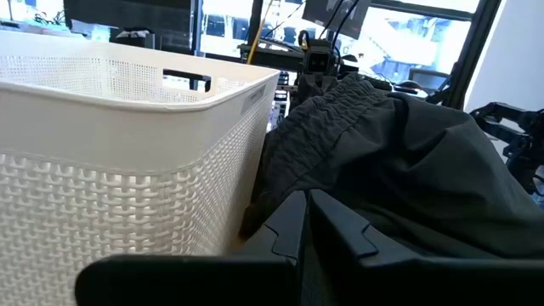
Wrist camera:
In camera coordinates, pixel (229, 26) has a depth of 122.1 inches.
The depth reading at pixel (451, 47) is 111.8 inches.
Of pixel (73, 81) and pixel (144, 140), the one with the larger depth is pixel (73, 81).
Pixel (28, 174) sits 3.5 inches from the camera.
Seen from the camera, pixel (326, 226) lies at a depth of 2.9 inches.
